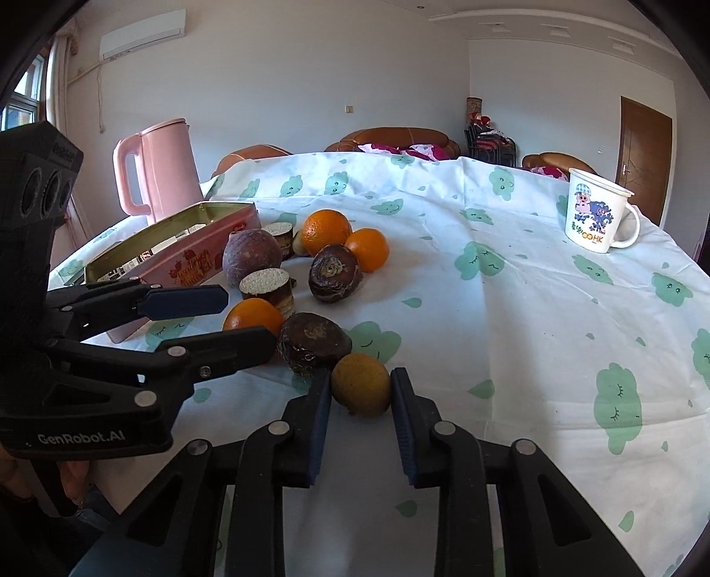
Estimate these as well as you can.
Width across the small brown-green fruit, please. Use metres.
Answer:
I'd say 0.024 m.
Given the small brown-green fruit and the pink kettle, return the one farther from the camera.
Answer:
The pink kettle is the more distant one.
